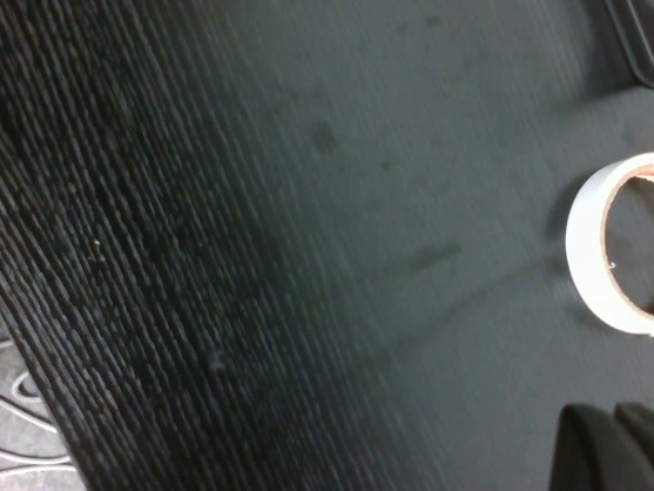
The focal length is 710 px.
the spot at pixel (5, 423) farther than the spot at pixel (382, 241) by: 70 cm.
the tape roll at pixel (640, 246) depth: 41 cm.
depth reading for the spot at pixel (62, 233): 29 cm.
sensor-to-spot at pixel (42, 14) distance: 29 cm.
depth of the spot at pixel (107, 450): 29 cm.
